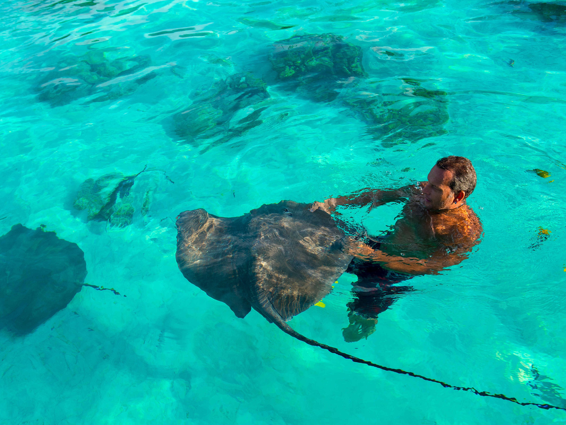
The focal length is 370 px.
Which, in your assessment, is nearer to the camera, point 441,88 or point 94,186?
point 94,186

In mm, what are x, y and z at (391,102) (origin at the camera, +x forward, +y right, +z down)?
(7355, 2071, -2125)

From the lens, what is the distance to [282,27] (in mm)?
10563

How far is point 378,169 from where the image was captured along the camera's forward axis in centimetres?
585

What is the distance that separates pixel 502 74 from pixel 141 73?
812cm

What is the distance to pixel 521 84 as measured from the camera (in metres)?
7.45

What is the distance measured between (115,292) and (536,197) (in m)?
5.80

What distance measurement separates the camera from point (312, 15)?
11.0m

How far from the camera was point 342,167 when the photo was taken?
239 inches

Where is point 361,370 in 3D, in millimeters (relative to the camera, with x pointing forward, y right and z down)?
(3893, 802, 1633)

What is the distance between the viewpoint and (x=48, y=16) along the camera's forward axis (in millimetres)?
12205

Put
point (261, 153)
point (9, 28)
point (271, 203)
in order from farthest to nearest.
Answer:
point (9, 28) → point (261, 153) → point (271, 203)

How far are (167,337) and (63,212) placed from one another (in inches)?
127

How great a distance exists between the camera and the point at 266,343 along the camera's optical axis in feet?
13.5

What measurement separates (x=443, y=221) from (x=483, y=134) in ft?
11.8

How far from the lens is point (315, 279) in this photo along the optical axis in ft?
11.5

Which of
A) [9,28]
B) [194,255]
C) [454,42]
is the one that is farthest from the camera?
[9,28]

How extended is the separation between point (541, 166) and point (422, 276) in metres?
2.98

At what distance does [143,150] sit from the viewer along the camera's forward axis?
23.0 feet

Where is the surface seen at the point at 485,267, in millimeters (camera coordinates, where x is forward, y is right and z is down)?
(4429, 2312, 635)

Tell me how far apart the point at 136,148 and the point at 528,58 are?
837 centimetres

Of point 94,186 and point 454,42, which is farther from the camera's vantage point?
point 454,42

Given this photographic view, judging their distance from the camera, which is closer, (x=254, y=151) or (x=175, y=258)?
(x=175, y=258)
